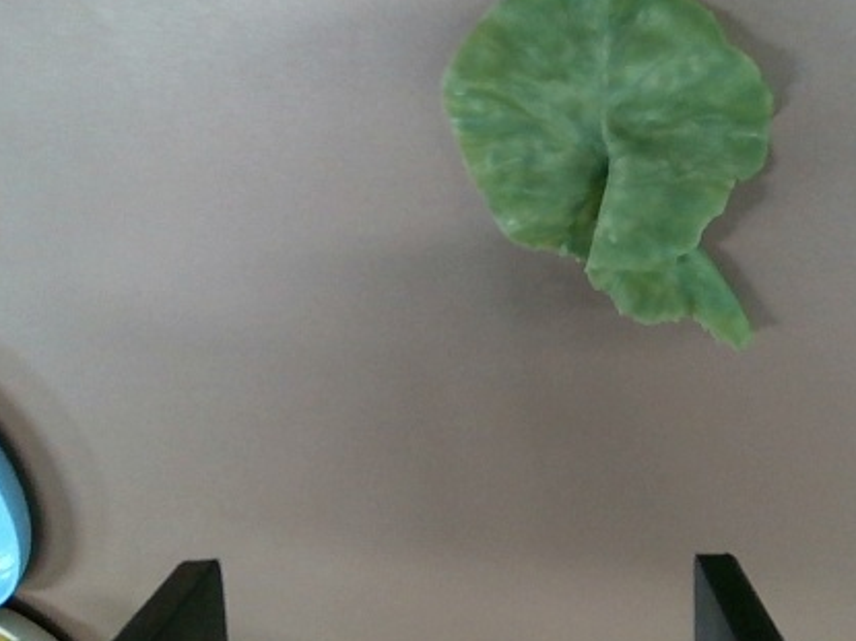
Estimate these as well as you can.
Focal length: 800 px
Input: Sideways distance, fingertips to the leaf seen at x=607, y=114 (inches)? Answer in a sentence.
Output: Lining my fingers up with the leaf seen at x=607, y=114 takes a sideways move of 1.8 inches right.
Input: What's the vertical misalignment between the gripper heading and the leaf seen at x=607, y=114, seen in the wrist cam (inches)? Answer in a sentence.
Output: In the wrist view, the vertical jog that puts the tool tip in line with the leaf seen at x=607, y=114 is 4.1 inches up.
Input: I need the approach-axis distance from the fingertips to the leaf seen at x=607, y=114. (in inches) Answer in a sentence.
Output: Along where the gripper points, the separation between its tips and the leaf seen at x=607, y=114 is 5.2 inches.
